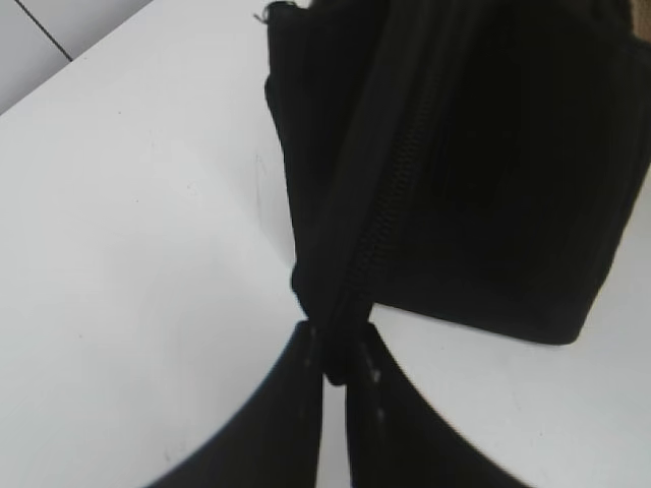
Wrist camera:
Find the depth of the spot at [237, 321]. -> 267 millimetres
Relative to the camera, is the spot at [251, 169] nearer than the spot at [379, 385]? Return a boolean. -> false
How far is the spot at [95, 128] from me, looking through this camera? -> 345 millimetres
